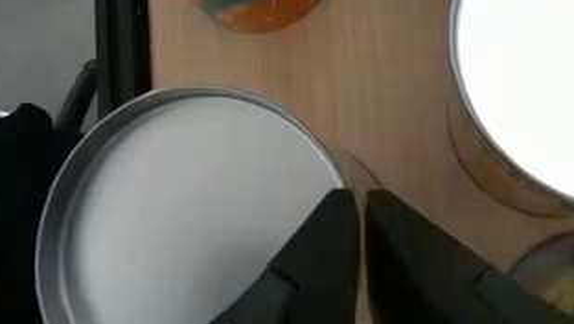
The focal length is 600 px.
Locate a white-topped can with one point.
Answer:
[192,231]

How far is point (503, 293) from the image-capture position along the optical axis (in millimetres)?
66

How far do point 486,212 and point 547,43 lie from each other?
0.327 feet

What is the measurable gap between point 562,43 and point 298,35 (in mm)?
123

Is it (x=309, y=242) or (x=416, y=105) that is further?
(x=416, y=105)

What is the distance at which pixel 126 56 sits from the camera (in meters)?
0.278

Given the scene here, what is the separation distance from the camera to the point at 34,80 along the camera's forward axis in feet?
3.779

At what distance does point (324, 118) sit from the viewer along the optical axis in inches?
8.57

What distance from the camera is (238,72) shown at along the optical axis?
227 mm

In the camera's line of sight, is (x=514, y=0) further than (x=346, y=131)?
No

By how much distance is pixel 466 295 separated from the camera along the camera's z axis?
0.065m

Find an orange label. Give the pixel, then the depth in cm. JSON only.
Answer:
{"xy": [275, 8], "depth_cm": 20.3}

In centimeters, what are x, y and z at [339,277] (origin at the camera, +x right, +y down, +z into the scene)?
(0.6, 1.3, 7.0)

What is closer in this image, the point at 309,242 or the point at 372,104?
the point at 309,242

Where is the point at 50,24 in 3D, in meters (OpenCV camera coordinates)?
(-0.460, -0.268, 1.159)

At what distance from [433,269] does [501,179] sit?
0.442 feet

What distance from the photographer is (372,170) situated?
21.2 cm

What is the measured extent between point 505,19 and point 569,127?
2.4cm

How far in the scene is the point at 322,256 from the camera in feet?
0.245
